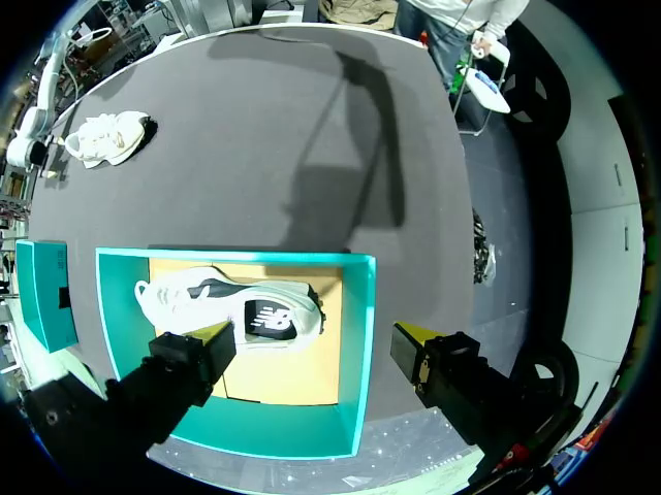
Guess how far the spot at x=224, y=75 is from the lens.
The camera is 33.9 cm from the spot at x=224, y=75.
Need depth of the spot at x=253, y=88 from the camera.
The camera is 34.5 cm from the spot at x=253, y=88.
farther from camera: the spot at x=485, y=306 than the spot at x=448, y=287?
yes
Determine the distance from the spot at x=485, y=306 to the spot at x=242, y=335.
It comes to 168.5 cm.
